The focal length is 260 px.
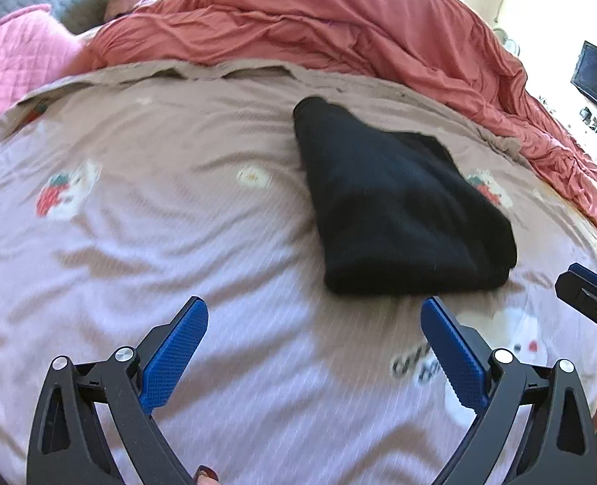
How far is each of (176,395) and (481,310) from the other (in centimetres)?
24.2

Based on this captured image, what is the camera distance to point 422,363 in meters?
0.151

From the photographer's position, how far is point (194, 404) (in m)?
0.113

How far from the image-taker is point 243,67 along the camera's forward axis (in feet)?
1.384

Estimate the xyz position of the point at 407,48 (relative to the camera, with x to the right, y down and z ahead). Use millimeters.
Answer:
(263, -475, 478)

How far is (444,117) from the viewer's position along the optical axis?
49.0cm

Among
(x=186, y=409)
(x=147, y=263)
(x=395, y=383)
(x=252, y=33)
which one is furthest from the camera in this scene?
(x=252, y=33)

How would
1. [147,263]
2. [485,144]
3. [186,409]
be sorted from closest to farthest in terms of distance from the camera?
[186,409], [147,263], [485,144]

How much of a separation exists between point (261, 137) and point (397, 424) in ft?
1.047

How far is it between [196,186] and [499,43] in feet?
3.096

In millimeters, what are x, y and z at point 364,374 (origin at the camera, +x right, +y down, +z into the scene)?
(39, 80, 142)

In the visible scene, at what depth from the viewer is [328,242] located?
179 mm

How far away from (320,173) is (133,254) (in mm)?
161

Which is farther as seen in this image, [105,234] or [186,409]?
[105,234]

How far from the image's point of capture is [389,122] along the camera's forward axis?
0.413 m

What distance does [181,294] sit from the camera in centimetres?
15.4

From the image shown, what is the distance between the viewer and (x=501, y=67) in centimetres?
50.5

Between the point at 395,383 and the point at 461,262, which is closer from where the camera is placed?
the point at 395,383

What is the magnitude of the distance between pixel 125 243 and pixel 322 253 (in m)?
0.156

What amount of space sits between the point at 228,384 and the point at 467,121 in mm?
693

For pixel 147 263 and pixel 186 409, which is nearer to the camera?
pixel 186 409

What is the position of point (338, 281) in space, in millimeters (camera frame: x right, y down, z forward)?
(25, 25, 165)

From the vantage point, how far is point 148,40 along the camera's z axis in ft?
1.247
